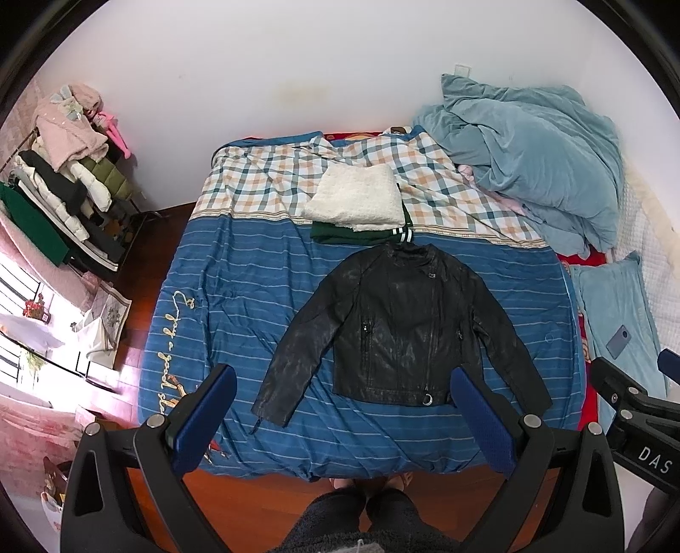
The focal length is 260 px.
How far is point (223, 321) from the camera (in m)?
0.723
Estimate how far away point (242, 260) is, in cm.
82.6
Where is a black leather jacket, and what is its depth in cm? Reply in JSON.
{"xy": [402, 312], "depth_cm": 70.6}
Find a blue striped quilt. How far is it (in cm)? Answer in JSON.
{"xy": [239, 279], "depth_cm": 79.1}
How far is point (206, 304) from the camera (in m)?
0.746
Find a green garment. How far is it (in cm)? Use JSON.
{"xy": [324, 233], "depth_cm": 81.3}
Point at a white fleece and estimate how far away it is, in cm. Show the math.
Position in the image: (360, 198)
Opposite edges: (313, 195), (401, 198)
Size in pixels = √((401 − 313)² + (198 − 195)²) = 88 px
Real size ≈ 27.7 cm
Depth = focal length × real size / size in pixels = 260 × 27.7 / 88 = 81.8 cm
